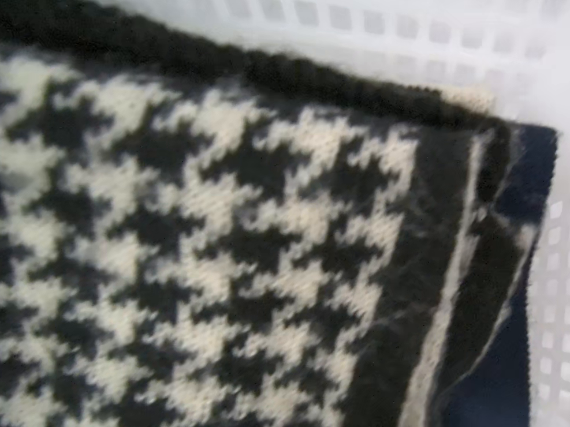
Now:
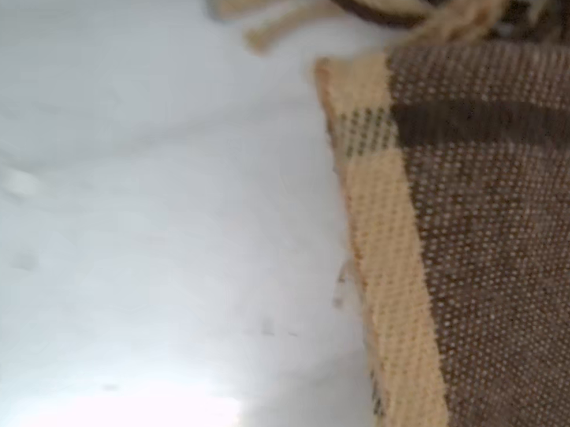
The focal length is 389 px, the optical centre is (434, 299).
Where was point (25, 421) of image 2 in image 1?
out of view
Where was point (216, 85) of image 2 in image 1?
out of view
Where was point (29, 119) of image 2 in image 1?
out of view
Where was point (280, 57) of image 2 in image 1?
out of view
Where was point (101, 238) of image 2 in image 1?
out of view
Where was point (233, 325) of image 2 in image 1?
out of view
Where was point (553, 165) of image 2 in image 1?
out of view
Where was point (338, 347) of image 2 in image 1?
out of view
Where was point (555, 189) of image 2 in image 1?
out of view
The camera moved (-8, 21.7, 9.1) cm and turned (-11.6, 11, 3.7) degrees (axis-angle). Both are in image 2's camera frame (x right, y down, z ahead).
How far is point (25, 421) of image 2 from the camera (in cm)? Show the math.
Match in image 1: out of view, so can't triangulate
Estimated depth ≈ 10.3 cm
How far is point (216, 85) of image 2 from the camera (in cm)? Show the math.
Match in image 1: out of view, so can't triangulate
Estimated depth ≈ 10.4 cm
